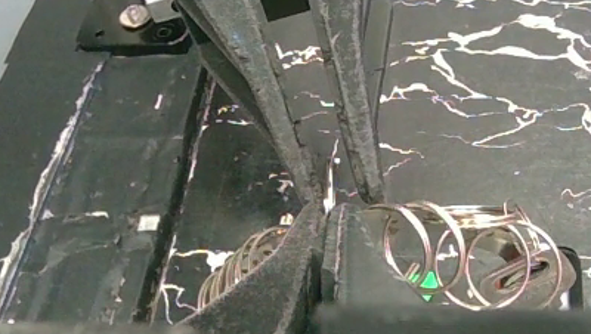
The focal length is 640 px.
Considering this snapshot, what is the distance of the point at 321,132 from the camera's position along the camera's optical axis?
1.079 ft

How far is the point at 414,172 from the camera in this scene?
0.313 meters

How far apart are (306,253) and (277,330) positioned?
0.113ft

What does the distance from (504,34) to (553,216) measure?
0.121 metres

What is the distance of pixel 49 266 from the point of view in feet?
1.038

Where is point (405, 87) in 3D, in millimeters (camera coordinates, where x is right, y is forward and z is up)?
(61, 345, 43)

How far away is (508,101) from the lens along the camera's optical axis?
1.078ft

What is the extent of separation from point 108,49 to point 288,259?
1.050 feet

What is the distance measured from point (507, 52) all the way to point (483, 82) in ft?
0.088

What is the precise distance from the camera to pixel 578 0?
36.4cm

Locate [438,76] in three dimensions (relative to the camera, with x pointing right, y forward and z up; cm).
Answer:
(7.9, 34.6, 5.0)

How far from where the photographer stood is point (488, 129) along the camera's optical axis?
32.1 centimetres

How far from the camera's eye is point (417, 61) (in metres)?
0.355

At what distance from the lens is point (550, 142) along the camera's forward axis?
310 mm

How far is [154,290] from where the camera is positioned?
0.301m

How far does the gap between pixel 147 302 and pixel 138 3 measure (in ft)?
0.653

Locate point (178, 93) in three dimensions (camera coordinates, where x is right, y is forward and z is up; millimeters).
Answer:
(-65, 370, 42)

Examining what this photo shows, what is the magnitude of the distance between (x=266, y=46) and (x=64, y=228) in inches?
8.33
